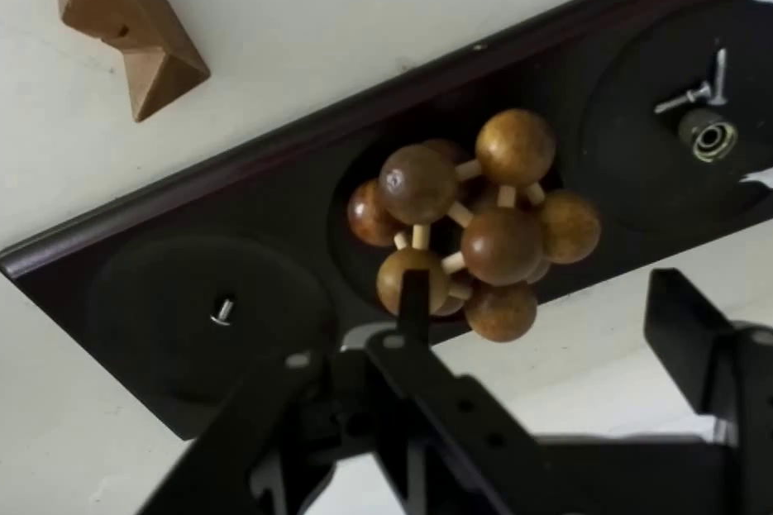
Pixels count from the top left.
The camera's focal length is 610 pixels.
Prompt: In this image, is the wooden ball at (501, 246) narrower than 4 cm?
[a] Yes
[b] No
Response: [a] Yes

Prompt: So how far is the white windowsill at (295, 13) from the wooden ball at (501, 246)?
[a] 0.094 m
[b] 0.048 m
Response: [a] 0.094 m

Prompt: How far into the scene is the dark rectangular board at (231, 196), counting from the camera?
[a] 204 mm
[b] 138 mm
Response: [a] 204 mm

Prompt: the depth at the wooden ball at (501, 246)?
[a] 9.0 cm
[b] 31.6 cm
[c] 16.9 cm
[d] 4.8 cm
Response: [c] 16.9 cm

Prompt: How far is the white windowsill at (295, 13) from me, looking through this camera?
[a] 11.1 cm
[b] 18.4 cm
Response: [b] 18.4 cm

